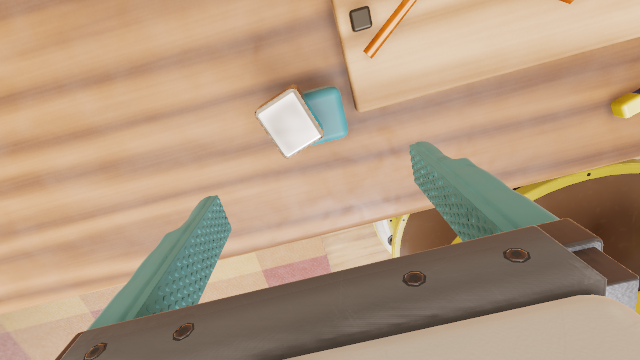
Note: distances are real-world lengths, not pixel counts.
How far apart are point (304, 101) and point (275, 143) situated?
0.140 feet

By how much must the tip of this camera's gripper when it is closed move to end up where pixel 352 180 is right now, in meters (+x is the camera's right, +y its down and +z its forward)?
(0.038, -0.005, 0.174)

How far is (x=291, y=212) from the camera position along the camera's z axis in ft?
1.22

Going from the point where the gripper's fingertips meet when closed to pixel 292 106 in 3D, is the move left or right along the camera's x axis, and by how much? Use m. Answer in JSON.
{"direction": "left", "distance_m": 0.020}

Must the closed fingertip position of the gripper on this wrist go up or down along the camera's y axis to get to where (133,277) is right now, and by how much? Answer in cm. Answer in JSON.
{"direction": "down", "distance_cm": 3.1}

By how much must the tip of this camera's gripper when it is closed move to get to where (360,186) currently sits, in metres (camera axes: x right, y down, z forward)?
(0.047, 0.002, 0.177)

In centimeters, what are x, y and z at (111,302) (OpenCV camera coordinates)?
(-7.0, 4.1, 10.8)

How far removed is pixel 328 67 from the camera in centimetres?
31.6

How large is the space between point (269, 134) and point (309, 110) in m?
0.04

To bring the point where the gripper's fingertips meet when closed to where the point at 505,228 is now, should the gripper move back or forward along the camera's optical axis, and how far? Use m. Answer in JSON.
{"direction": "back", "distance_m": 0.095}

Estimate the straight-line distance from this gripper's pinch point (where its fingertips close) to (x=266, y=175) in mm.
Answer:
179

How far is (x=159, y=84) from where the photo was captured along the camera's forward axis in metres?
0.32

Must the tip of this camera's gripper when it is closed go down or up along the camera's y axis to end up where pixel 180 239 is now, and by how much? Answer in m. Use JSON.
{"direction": "down", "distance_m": 0.021}

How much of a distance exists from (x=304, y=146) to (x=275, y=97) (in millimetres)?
47

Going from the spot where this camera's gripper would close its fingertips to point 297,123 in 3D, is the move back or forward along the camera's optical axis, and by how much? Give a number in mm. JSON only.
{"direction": "forward", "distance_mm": 82}

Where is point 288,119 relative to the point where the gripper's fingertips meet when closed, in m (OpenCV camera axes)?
(-0.024, -0.055, 0.081)

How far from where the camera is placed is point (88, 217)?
0.37 m

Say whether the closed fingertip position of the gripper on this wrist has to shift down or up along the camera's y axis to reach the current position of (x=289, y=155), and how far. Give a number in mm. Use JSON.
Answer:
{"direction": "up", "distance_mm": 26}

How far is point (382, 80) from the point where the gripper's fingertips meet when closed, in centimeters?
16.3

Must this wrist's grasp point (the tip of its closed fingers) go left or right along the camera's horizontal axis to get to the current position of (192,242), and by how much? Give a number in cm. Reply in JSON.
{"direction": "left", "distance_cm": 5.5}
